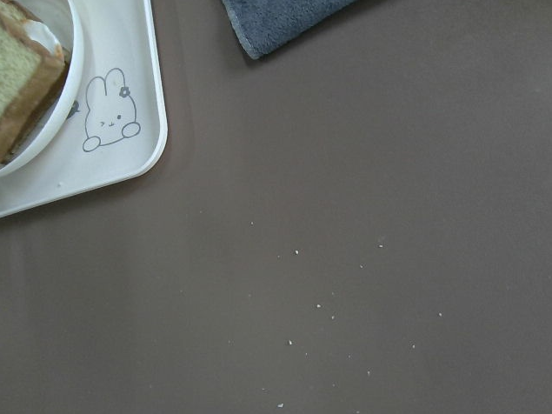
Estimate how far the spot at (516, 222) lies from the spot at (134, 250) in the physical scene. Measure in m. Somewhere around 0.264 meters.
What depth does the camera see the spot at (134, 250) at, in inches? The camera is 12.4 inches from the spot at (134, 250).
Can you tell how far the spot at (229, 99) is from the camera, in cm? Estimated at 29.7 centimeters.
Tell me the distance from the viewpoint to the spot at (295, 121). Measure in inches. It's about 10.9 inches away.
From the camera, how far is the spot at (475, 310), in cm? Around 22.7 centimeters.
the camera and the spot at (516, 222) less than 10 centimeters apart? No
